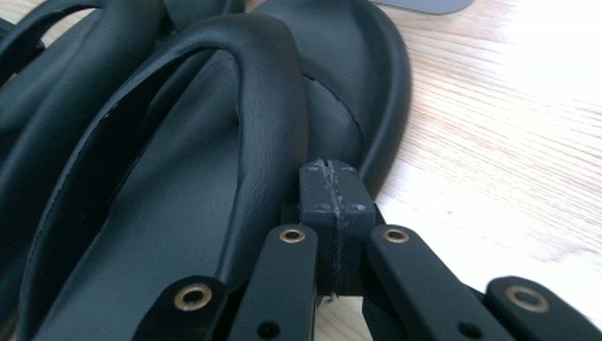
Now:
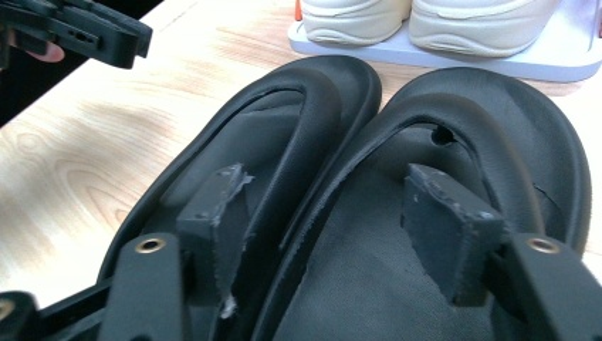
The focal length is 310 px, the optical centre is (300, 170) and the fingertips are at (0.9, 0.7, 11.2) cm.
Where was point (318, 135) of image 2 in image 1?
[111, 59]
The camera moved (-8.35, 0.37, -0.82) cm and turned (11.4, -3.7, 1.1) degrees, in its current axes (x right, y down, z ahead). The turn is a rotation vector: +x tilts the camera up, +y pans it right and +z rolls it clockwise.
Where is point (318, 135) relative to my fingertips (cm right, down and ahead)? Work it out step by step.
Same point in image 1: (111, 59)
Lens distortion: small
Corrected for the turn = (111, 59) rotated by (-11.4, 3.7, -1.1) degrees = (144, 130)
Shift in x = 144 - 318 = -174 px
Pixels from centre = 144 - 300 = -156 px
Depth = (focal length * move right - pixels from centre * move ahead) / shift = (310 * (-8.35) - (-156) * (-0.82)) / (-174) = (-2588.5 - 127.92) / (-174) = -2716.42 / (-174) = 15.6 cm
Right of the camera = (x - centre x) * depth / focal length = (318 - 300) * 15.6 / 310 = 0.9 cm
Down from the camera = (y - centre y) * depth / focal length = (135 - 170) * 15.6 / 310 = -1.8 cm
From the fingertips = (right, down, depth) - fingertips = (0.9, -1.8, 15.6) - (0.9, 0.7, 11.2) = (0.0, -2.5, 4.4) cm
Between the fingers? no
